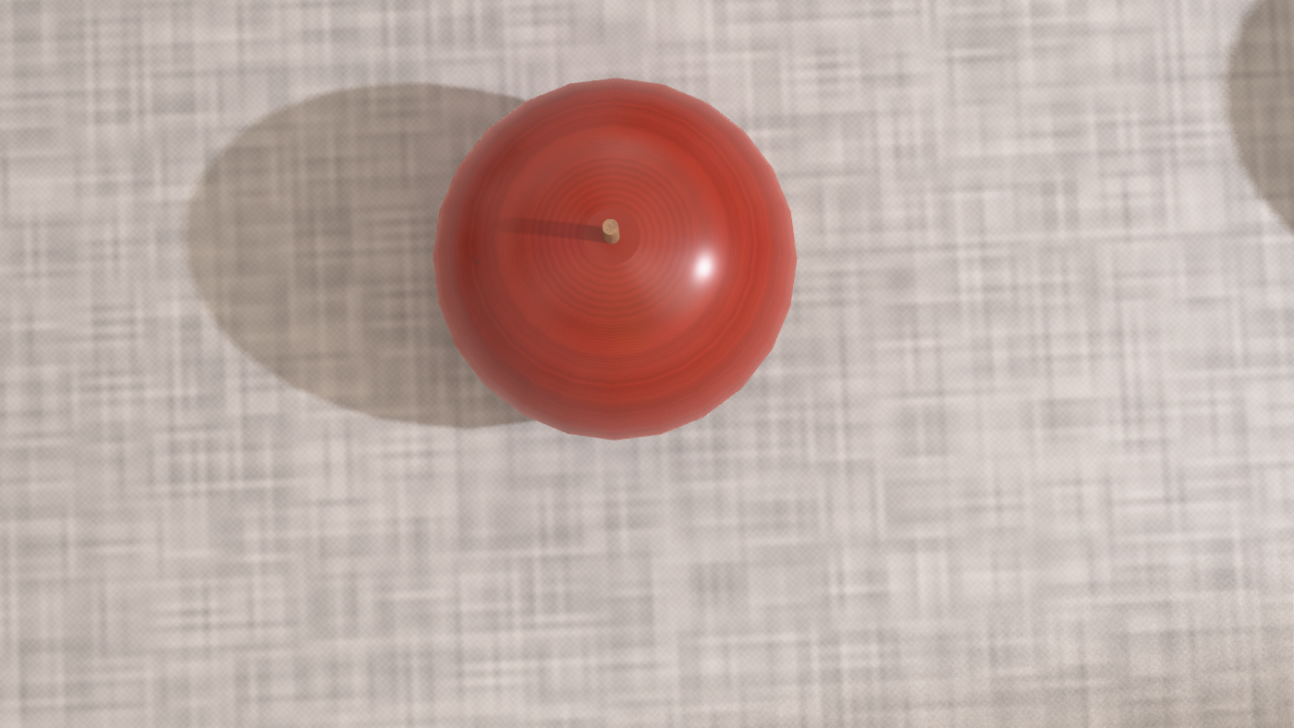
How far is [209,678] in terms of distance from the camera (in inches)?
13.10

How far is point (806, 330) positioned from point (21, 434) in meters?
0.154

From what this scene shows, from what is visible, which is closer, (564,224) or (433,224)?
(564,224)

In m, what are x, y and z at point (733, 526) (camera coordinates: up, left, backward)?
(-0.031, -0.017, -0.335)

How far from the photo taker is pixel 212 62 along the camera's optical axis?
0.341 metres

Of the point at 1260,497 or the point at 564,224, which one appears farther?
the point at 1260,497

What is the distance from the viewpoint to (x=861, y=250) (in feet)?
1.110

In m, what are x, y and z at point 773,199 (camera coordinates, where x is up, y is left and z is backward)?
(0.028, -0.021, -0.295)

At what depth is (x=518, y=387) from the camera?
0.293m

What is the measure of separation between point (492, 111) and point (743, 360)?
8.2 centimetres

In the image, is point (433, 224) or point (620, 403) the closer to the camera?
point (620, 403)

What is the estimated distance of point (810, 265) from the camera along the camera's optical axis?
338 millimetres

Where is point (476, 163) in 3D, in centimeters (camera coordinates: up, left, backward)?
(3.4, 2.9, -29.3)

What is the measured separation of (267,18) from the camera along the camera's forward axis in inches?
13.46

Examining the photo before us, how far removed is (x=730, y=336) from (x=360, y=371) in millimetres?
85

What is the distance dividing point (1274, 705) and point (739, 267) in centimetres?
14.1

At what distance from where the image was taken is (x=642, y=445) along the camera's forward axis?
33.6 centimetres

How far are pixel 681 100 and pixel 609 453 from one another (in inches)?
2.96

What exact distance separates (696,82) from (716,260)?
0.070m

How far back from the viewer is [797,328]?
1.107 ft

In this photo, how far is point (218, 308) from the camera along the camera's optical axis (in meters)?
0.338
